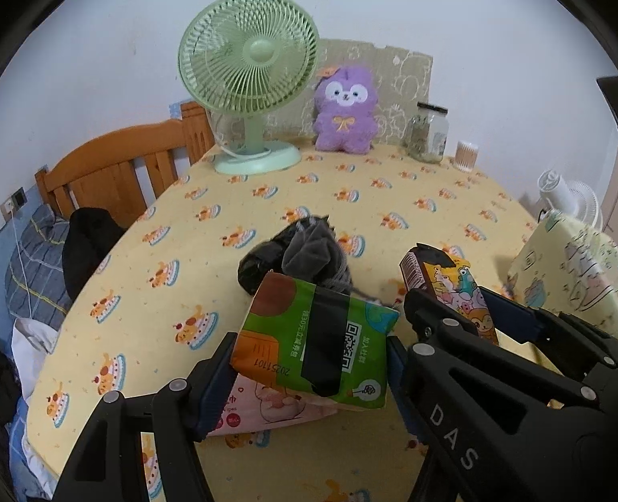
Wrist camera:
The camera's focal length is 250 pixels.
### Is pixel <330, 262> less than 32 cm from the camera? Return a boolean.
True

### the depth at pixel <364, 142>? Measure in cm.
49 cm

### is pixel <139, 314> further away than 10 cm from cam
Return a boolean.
True

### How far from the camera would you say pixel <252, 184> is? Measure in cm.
37 cm

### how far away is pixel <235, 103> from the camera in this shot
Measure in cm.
30 cm

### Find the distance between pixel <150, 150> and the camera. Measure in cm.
57 cm

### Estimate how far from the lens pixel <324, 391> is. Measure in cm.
9 cm

